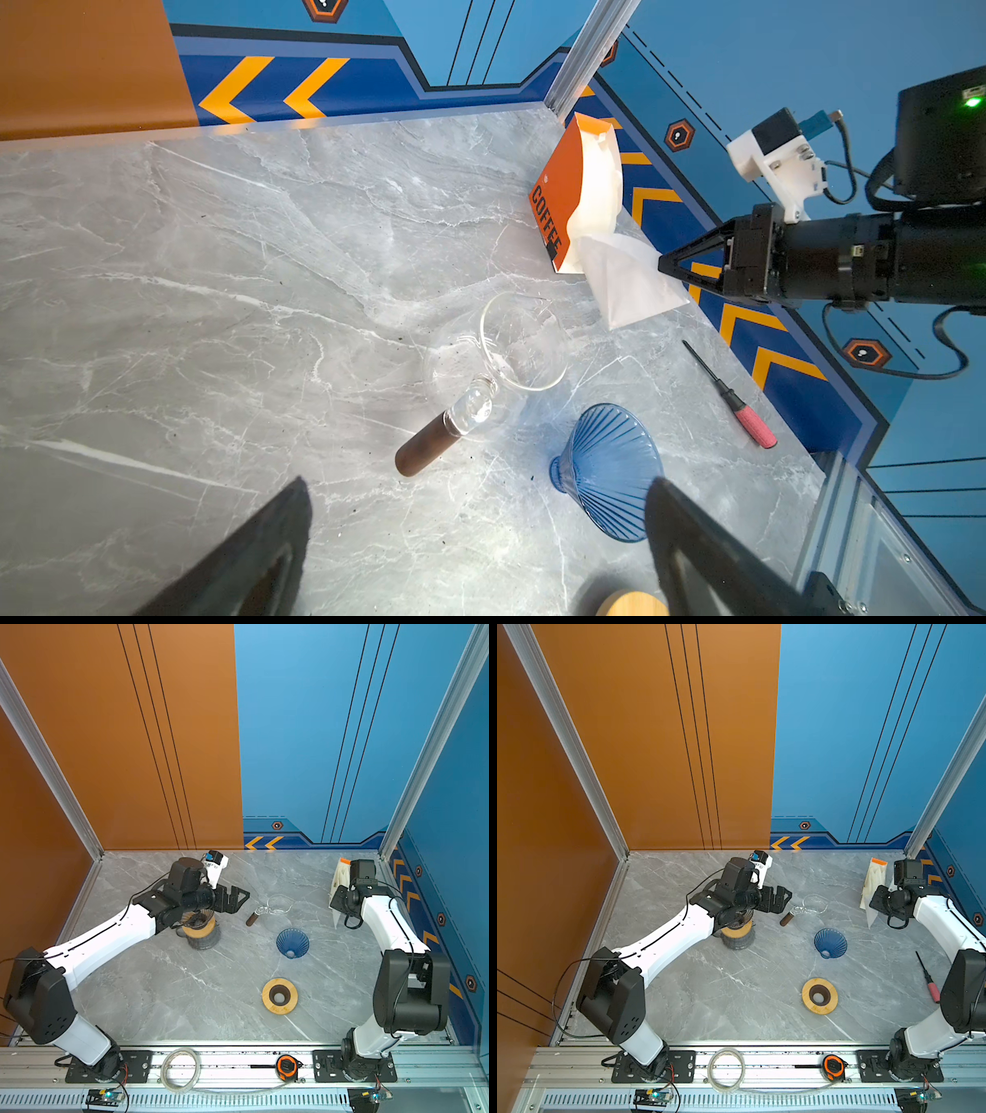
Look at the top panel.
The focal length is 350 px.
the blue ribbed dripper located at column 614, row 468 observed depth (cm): 30
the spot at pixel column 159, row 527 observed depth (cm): 22
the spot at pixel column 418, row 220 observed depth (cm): 41
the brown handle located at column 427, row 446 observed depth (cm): 24
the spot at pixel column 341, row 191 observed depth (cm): 39
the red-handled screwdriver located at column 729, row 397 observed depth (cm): 48
